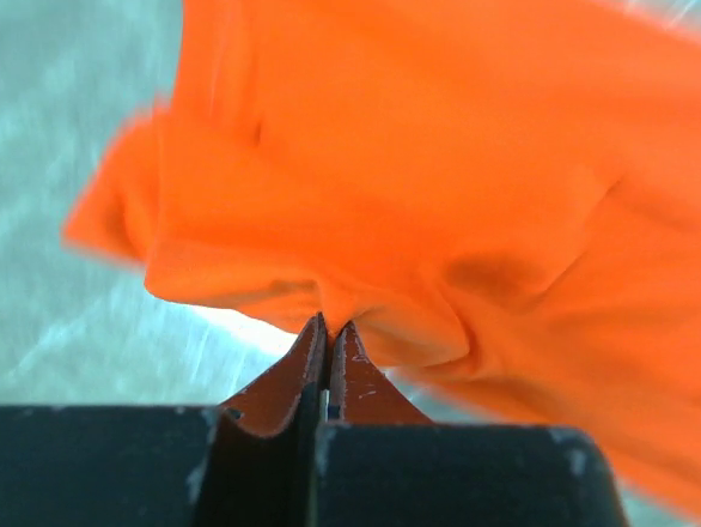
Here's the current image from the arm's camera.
What depth does the camera see point x=4, y=139 at, in cm?
Answer: 25 cm.
Need depth of point x=530, y=291 from the camera. Answer in cm.
Answer: 24 cm.
Calculate the distance from point x=689, y=468 to point x=536, y=133. Answer in cm.
Answer: 20 cm.
From the camera, how far is point x=536, y=133, in cm?
Answer: 24 cm.
Give the 3D distance separating point x=595, y=37 and point x=176, y=155. Answer in cm.
Answer: 22 cm.
In three-dimensional space, how far apart are point x=4, y=139 and point x=597, y=434, in cm?
Answer: 36 cm.
what depth is point x=689, y=468 at
Answer in cm.
Answer: 25 cm.
